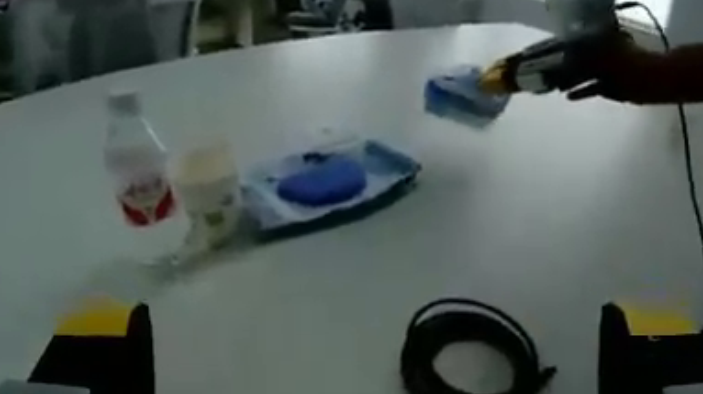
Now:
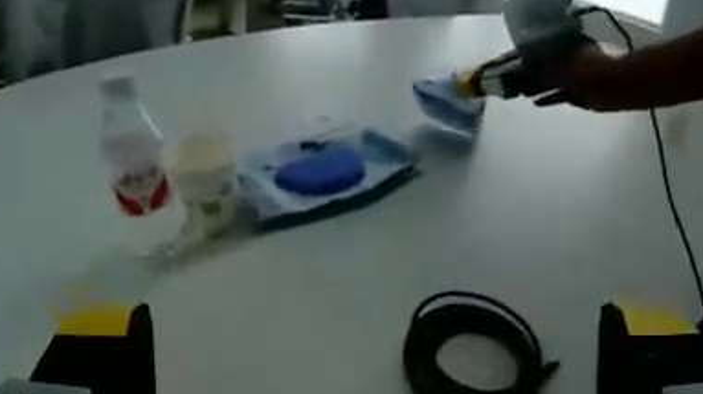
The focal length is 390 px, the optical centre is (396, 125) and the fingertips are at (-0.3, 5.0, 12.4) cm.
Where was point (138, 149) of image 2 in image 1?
[142, 163]
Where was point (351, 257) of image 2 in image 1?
[351, 266]
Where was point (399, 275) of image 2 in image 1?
[397, 284]
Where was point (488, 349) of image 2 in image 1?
[484, 355]
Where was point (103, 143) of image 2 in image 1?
[108, 157]
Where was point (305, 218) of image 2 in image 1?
[307, 229]
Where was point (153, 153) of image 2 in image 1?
[157, 165]
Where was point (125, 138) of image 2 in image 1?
[130, 152]
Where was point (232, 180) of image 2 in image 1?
[234, 191]
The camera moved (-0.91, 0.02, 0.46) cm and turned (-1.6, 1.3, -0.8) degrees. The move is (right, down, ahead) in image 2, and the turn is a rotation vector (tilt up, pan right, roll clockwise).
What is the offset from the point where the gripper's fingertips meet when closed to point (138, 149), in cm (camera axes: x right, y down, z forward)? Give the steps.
In image 1: (142, 163)
Lens distortion: too large to triangulate
Estimated depth: about 24.7 cm
Right of the camera: about -19.4 cm
Down from the camera: about 1.8 cm
From the fingertips = (right, down, depth) - fingertips = (-19.4, 1.8, 24.7) - (-0.3, 5.0, 12.4) = (-19.1, -3.2, 12.3) cm
Between the fingers? no
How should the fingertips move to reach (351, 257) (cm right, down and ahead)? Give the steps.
In image 1: (351, 266)
Lens distortion: small
With the camera's turn undone = (351, 266) rotated by (1.6, -1.3, 0.8) degrees = (341, 254)
Disparity in x = 341 - 351 = -10 px
Pixels from centre = 341 - 396 = -55 px
Depth = (focal length * move right - pixels from centre * move ahead) / disparity = (390 * (-0.91) - (-55) * 0.46) / (-10) = (-354.9 - (-25.3)) / (-10) = -329.6 / (-10) = 33.0 cm
Right of the camera: about -4.0 cm
Down from the camera: about 11.7 cm
From the fingertips = (right, down, depth) - fingertips = (-4.0, 11.7, 33.0) - (-0.3, 5.0, 12.4) = (-3.7, 6.7, 20.6) cm
Between the fingers? no
